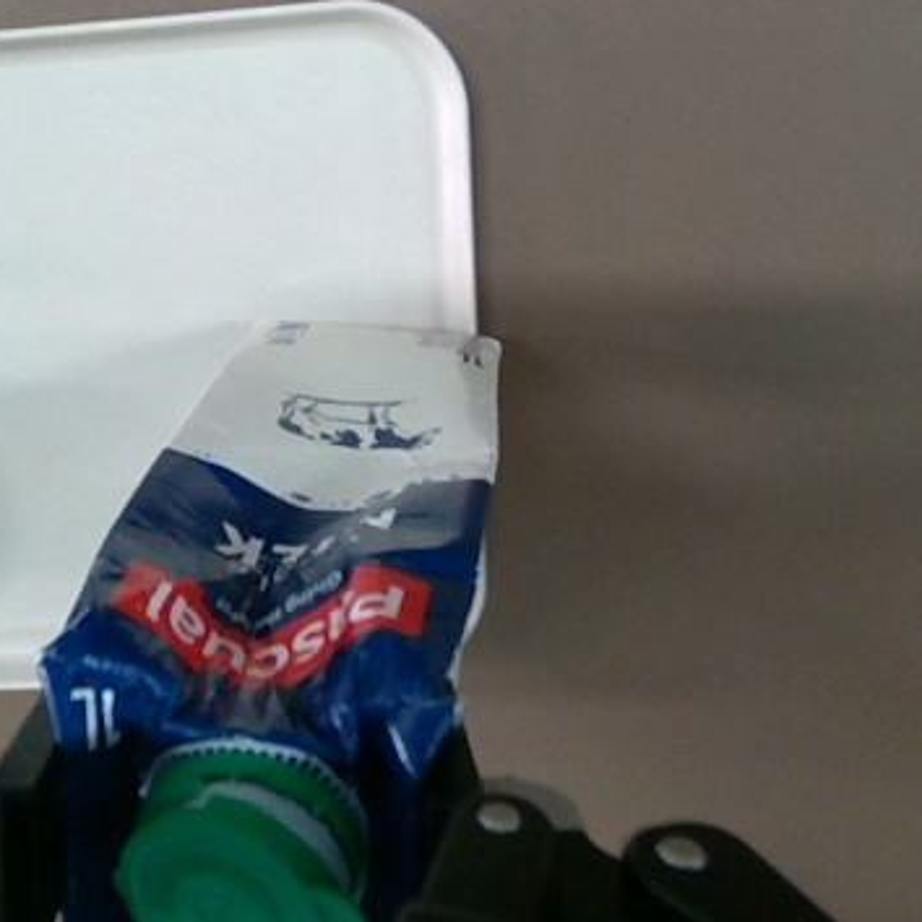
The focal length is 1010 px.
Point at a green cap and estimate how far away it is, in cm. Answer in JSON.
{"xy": [240, 876], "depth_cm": 12.1}
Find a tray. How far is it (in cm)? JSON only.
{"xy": [32, 230], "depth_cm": 32.5}
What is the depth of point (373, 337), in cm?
31.1
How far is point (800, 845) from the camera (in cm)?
36.6
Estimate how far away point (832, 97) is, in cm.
30.1
